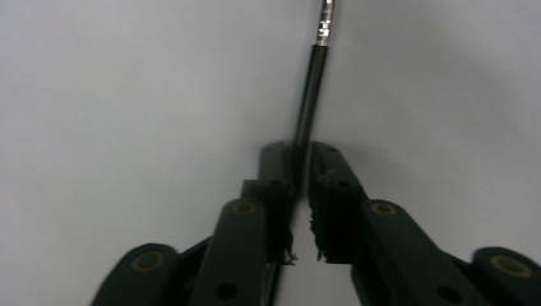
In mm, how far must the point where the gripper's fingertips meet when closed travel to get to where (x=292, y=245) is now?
33

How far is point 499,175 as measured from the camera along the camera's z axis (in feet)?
0.353

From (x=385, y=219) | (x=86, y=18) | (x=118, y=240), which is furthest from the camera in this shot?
(x=118, y=240)

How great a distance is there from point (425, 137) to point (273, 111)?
5.8cm

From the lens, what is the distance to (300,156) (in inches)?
3.86

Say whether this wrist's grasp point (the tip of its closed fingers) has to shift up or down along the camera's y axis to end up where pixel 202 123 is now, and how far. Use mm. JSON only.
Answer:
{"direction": "up", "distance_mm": 18}

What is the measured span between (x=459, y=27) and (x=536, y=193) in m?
0.073

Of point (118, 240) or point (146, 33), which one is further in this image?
point (118, 240)

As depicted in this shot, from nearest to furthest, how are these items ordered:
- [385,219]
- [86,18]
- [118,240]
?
[385,219], [86,18], [118,240]

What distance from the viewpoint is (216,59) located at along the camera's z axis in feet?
0.324

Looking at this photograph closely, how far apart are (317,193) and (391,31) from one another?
63 mm

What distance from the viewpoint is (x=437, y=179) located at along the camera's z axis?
109mm

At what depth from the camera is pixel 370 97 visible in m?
0.101

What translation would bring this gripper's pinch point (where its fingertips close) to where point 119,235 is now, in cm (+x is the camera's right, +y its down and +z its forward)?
(-7.2, 2.8, 0.4)

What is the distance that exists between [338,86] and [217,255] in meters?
0.074

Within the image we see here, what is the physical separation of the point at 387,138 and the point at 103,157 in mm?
110

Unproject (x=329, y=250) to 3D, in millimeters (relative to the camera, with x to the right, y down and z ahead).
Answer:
(16, 26, 73)

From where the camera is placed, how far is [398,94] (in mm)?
101

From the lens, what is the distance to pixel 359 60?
0.322 feet

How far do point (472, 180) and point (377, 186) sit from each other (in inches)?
1.48

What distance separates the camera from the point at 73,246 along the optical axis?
0.387 ft

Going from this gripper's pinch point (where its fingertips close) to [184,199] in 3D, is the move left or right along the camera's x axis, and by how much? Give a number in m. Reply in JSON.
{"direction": "left", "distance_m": 0.043}

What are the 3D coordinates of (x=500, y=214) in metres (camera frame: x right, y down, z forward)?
(0.094, 0.025, 0.112)

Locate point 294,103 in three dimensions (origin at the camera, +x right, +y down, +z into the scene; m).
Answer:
(0.009, -0.018, 0.102)

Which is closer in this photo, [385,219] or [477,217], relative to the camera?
[385,219]

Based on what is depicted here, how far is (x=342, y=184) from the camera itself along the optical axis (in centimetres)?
7.0
